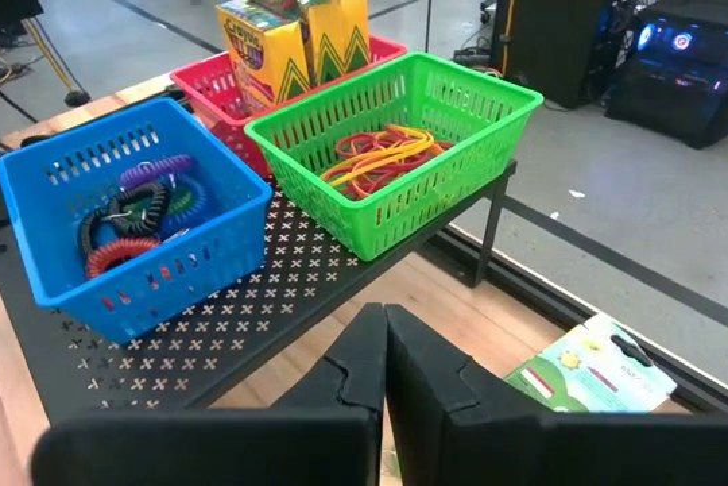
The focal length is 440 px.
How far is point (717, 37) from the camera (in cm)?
172.1
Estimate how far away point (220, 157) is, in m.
0.253
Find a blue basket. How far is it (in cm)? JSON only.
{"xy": [59, 174], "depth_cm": 28.5}
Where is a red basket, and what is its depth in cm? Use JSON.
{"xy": [206, 80], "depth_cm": 35.1}
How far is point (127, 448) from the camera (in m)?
0.034
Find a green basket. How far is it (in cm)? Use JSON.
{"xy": [422, 92], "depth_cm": 33.2}
